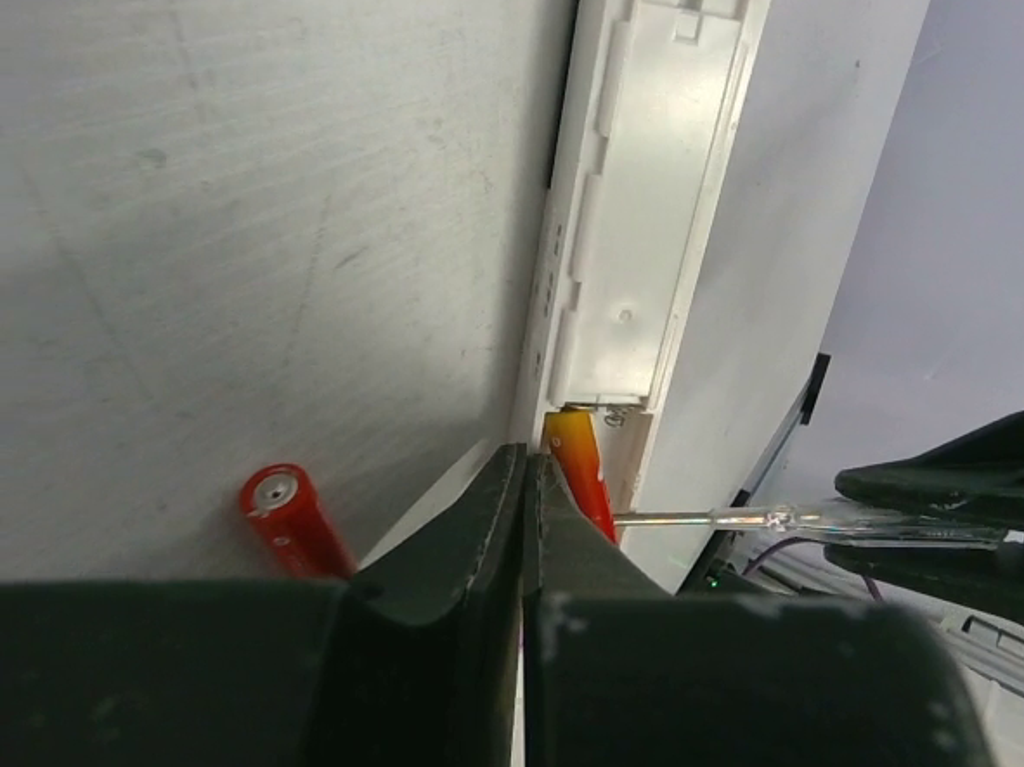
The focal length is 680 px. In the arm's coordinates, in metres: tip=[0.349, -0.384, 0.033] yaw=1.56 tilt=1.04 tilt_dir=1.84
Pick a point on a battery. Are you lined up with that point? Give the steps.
Battery: pixel (581, 476)
Where the gripper would land if it went straight down: (475, 442)
Error right in the image ≈ 0.002 m
Error up in the image ≈ 0.001 m
Image right, in the arm's axes = (cos(yaw), sin(yaw)) = (cos(1.56), sin(1.56)) = (0.011, 1.000)
Image up, in the arm's axes = (-sin(yaw), cos(yaw)) = (-1.000, 0.011)
Move = error right × image right + error up × image up = 0.002 × (0.011, 1.000) + 0.001 × (-1.000, 0.011) = (-0.001, 0.002) m
Target = tip + move = (0.349, -0.384) + (-0.001, 0.002) = (0.348, -0.382) m
Distance to move = √((-0.001)² + 0.002²) = 0.002 m
Lined up (within 0.02 m)? 0.002 < 0.02, so yes
